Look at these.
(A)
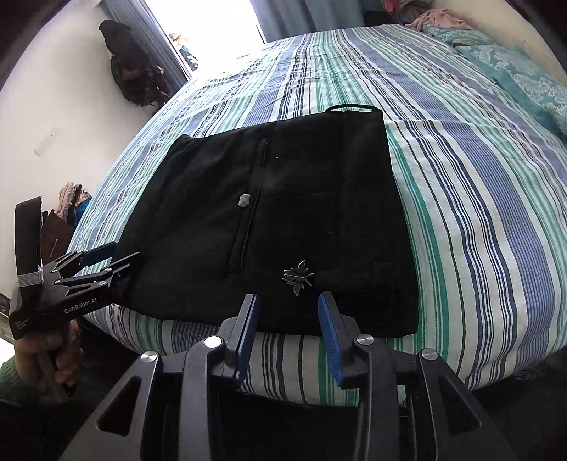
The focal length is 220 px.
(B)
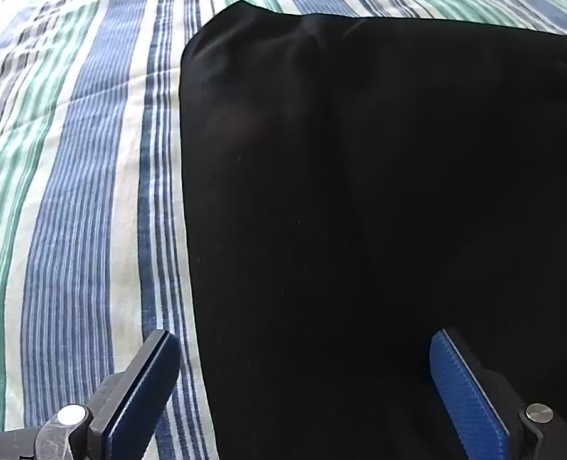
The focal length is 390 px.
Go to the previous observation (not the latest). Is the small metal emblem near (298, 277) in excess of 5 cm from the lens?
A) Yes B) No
A) Yes
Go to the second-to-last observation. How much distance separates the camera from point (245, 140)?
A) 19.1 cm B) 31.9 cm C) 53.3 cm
A) 19.1 cm
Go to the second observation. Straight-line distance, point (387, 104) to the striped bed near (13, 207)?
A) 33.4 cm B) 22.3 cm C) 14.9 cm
B) 22.3 cm
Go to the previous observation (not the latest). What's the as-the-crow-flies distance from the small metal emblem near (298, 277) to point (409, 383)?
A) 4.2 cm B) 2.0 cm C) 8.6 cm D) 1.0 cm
C) 8.6 cm
